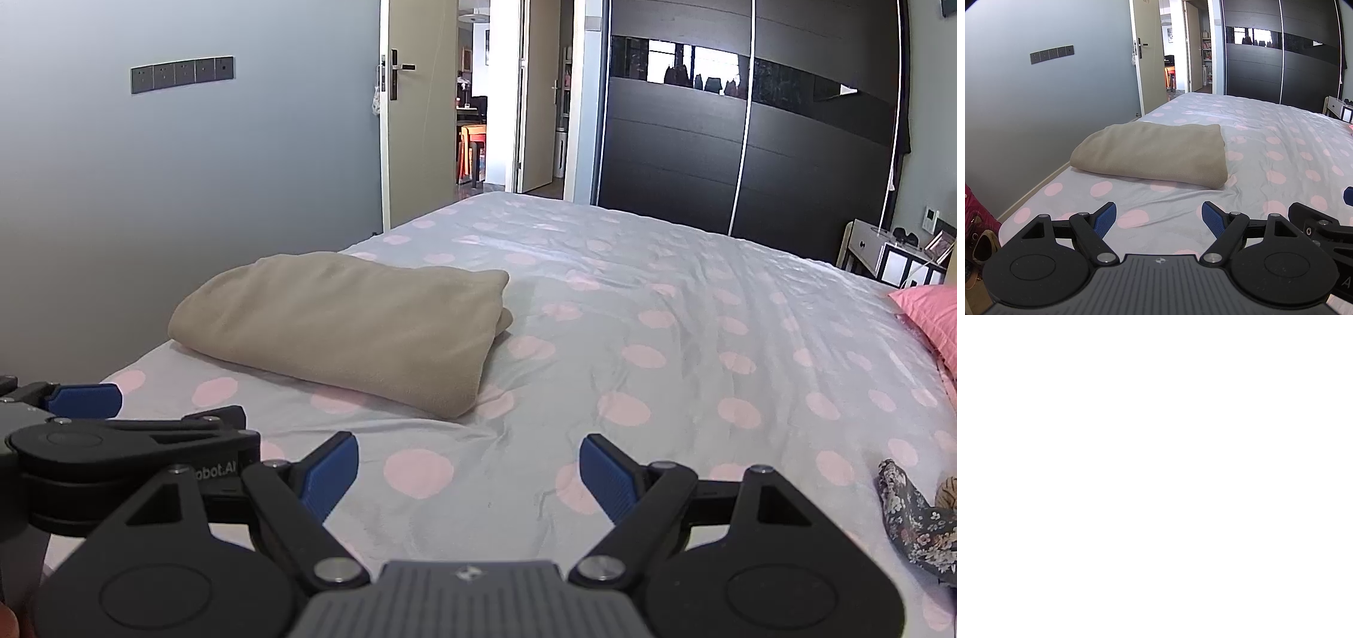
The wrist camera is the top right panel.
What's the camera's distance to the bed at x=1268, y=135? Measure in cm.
That's 72.7 centimetres.

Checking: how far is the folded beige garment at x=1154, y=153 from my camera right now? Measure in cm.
I'd estimate 52.3 centimetres.

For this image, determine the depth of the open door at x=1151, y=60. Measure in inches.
The camera is 78.9 inches from the open door at x=1151, y=60.

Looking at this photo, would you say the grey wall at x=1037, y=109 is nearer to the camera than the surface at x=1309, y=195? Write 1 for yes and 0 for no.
0

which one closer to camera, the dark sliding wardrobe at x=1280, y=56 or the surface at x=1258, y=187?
The surface at x=1258, y=187 is closer to the camera.

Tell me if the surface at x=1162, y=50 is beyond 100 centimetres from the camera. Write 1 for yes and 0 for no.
1

